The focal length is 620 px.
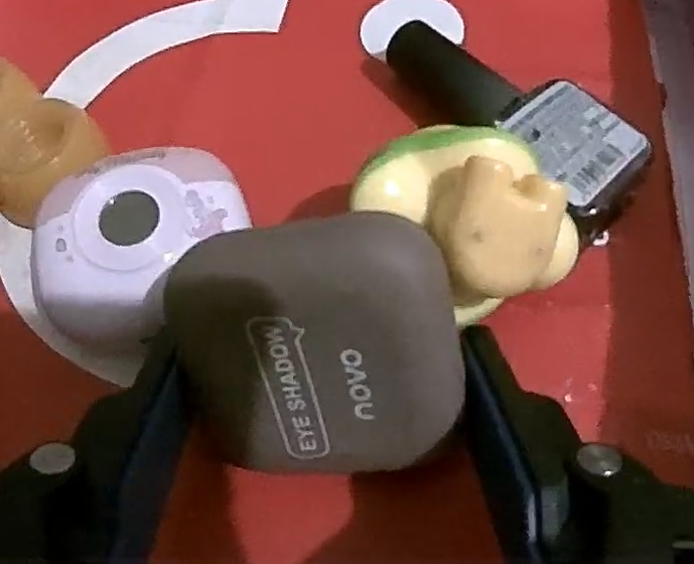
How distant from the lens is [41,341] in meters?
0.138

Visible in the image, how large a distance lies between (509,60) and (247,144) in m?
0.081

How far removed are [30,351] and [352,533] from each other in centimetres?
8.6

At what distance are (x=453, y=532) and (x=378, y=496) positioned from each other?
1.7 cm

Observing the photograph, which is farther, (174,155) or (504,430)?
(174,155)

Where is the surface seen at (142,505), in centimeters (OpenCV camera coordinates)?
(-2.9, 3.4, 8.4)

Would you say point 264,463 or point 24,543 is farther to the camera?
point 264,463

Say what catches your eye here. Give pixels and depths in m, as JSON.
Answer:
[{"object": "pink compact", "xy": [135, 244], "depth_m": 0.123}, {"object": "brown eye shadow case", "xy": [321, 340], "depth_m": 0.099}, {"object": "avocado toy", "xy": [464, 213], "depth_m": 0.102}, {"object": "dark nail polish bottle", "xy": [523, 111], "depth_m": 0.137}]

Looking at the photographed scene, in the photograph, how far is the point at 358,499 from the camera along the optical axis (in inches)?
4.70

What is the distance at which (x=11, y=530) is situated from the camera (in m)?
0.065

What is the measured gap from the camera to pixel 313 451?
0.107 metres

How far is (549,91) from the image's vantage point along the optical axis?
0.461 feet

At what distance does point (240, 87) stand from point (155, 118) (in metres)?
0.027

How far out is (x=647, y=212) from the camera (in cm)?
14.5

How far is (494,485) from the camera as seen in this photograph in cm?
9.4

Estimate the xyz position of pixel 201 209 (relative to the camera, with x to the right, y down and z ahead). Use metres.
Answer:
(-0.031, -0.015, 0.129)

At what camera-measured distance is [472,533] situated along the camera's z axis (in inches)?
4.50

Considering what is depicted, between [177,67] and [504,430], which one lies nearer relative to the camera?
[504,430]
